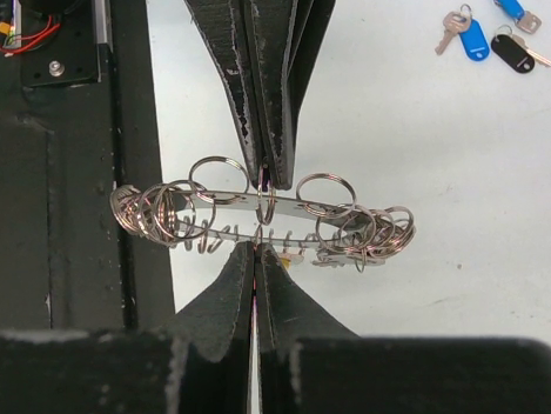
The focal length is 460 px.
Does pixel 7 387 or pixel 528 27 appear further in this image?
pixel 528 27

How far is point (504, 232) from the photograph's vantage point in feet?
1.353

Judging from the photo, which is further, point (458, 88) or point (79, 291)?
point (458, 88)

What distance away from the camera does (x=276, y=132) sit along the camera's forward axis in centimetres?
15.1

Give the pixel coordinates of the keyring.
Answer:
(213, 199)

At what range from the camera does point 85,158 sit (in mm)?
408

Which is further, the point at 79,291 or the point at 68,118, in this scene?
the point at 68,118

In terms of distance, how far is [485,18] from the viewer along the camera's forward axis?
0.467 meters

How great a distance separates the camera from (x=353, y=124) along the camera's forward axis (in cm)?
43.2

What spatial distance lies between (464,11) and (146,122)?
339 millimetres

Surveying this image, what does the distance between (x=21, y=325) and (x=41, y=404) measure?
398 millimetres

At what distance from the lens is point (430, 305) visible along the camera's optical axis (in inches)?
15.51

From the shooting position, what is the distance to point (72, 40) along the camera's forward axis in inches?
16.95

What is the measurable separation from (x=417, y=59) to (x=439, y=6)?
6.8 centimetres

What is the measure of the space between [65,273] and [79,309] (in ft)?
0.110

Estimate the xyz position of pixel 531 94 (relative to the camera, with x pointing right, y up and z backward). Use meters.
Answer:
(0.247, 0.109, -0.447)

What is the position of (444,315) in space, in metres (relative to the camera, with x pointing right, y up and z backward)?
(0.142, -0.091, -0.392)

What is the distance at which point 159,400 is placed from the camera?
32 millimetres
